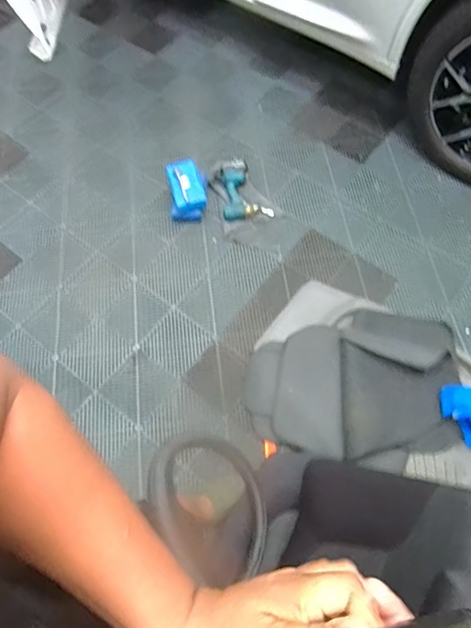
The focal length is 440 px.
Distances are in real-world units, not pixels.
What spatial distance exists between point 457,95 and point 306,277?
0.85 m

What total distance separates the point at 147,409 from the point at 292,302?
623mm

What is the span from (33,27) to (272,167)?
100.8 centimetres

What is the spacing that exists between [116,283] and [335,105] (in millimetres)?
1302

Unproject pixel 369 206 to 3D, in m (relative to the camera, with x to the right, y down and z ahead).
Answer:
(0.548, -0.441, 1.806)

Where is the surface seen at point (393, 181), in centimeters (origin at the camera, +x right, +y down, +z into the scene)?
(66.2, -55.5, 184.8)

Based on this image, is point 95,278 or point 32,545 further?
point 95,278

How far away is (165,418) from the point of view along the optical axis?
146.4cm

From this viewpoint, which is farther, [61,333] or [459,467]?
[61,333]

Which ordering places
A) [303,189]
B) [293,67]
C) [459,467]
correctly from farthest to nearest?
[293,67]
[303,189]
[459,467]

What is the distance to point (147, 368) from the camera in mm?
1519

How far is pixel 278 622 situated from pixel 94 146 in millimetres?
2011

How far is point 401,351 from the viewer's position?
1.40m

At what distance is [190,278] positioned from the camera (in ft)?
5.46

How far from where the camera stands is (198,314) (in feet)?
5.28

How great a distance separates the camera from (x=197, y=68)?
6.927ft

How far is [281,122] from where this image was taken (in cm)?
196.6

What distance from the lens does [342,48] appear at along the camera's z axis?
72.39 inches

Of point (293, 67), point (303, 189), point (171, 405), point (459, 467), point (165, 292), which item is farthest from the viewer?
point (293, 67)

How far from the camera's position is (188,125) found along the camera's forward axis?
1.94 metres

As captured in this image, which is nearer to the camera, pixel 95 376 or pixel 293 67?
pixel 95 376

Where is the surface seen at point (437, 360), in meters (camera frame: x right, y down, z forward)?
(0.634, 0.145, 1.393)

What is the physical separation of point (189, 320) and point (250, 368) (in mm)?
289
